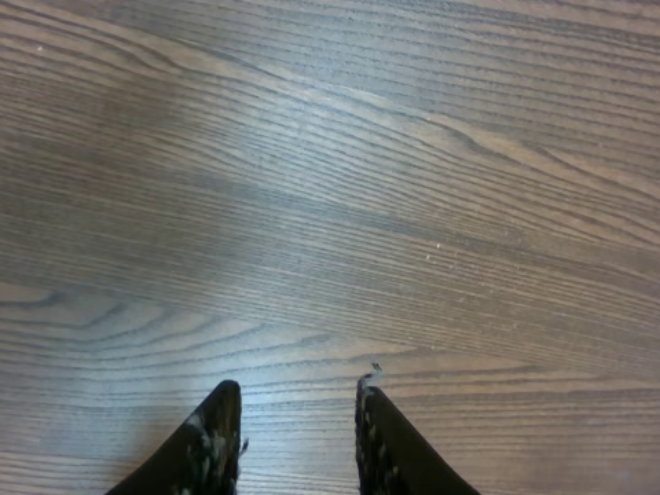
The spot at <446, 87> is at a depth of 29.3 centimetres.
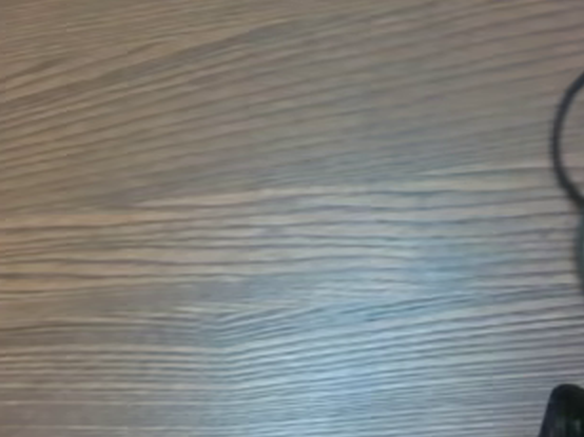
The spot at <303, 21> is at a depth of 40.8 centimetres.
